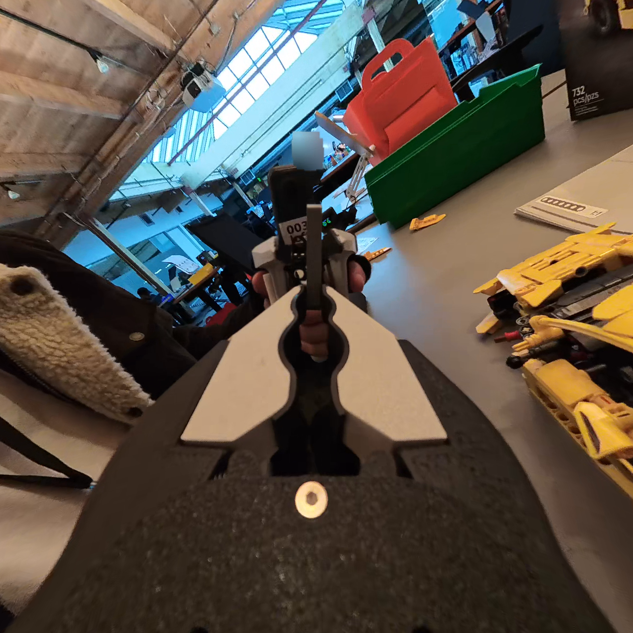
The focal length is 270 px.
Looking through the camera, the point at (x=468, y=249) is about 331 mm away.
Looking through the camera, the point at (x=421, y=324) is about 279 mm away.
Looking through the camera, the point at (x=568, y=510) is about 123 mm away.
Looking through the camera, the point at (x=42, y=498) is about 202 mm away.
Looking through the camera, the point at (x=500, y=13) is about 2281 mm away.
